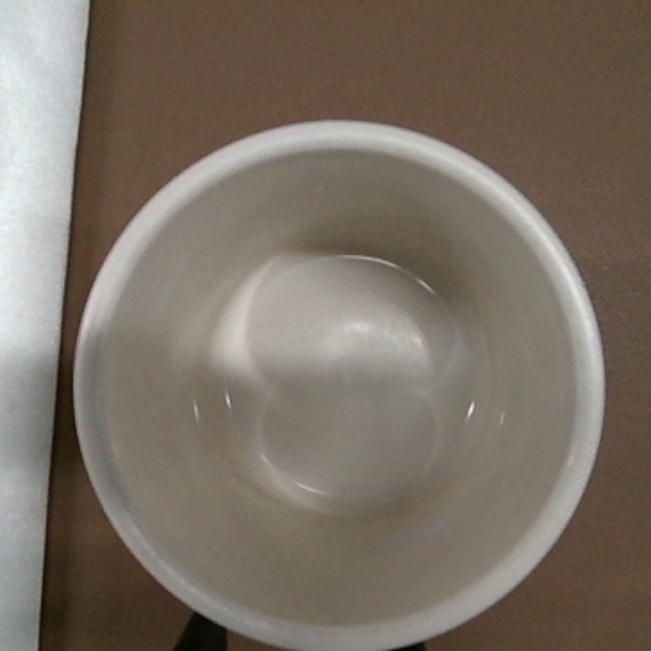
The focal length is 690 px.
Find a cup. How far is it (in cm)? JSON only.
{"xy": [339, 362], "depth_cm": 20.4}
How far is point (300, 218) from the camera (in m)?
0.164
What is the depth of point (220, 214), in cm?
13.9
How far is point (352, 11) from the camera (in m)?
0.202
